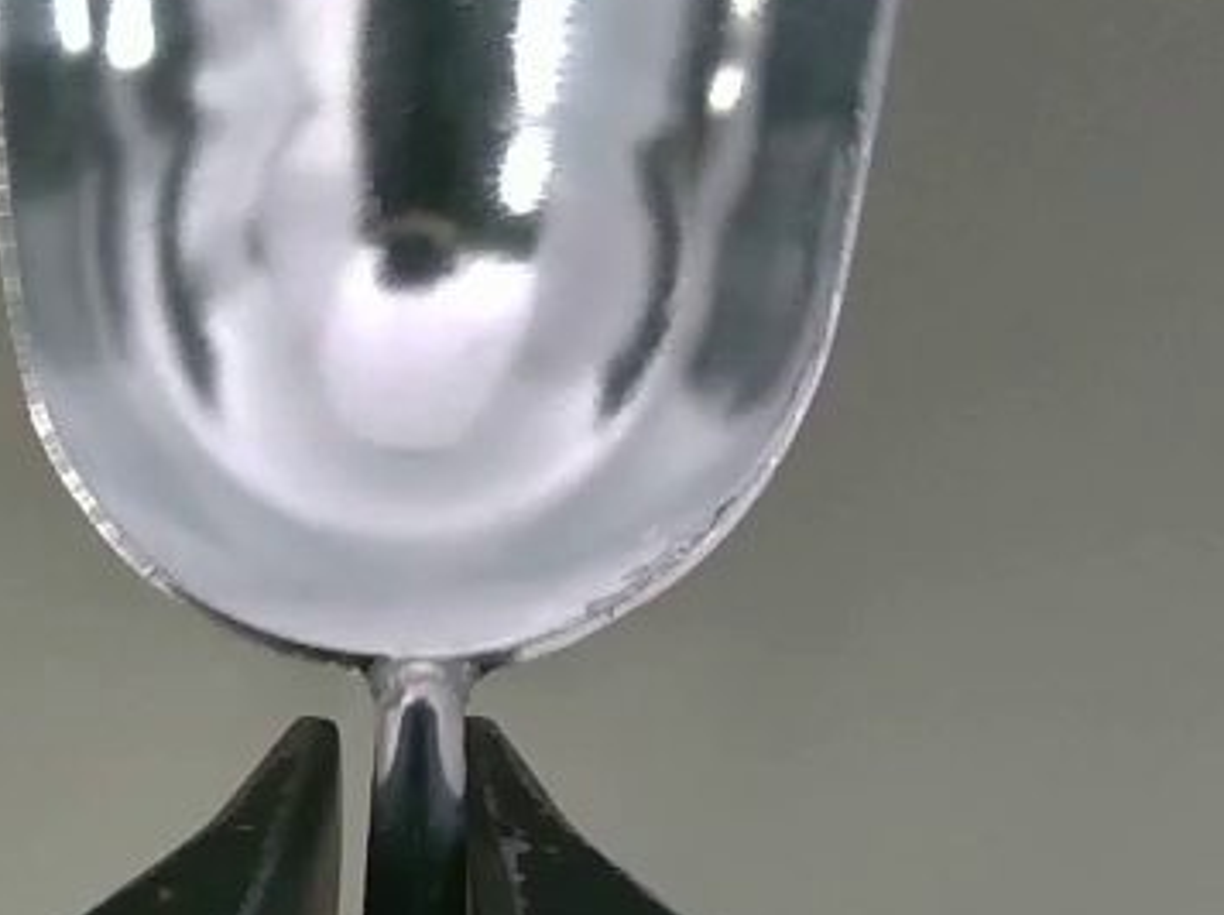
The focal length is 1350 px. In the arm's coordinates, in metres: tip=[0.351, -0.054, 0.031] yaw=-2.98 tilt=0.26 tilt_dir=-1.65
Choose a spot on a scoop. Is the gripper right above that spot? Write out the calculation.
Scoop: at (433, 70)
Where the gripper would land: (388, 648)
Error right in the picture ≈ 0.003 m
Error up in the picture ≈ 0.073 m
Picture right, in the arm's axes = (cos(yaw), sin(yaw)) = (cos(-2.98), sin(-2.98)) = (-0.987, -0.161)
Picture up, in the arm's axes = (-sin(yaw), cos(yaw)) = (0.161, -0.987)
Move = error right · picture right + error up · picture up = 0.003 · (-0.987, -0.161) + 0.073 · (0.161, -0.987) = (0.009, -0.073) m
New position = tip + move = (0.351, -0.054) + (0.009, -0.073) = (0.360, -0.127) m
Distance to move = √(0.009² + (-0.073)²) = 0.074 m
Lined up (within 0.02 m)? 0.074 ≥ 0.02, so no
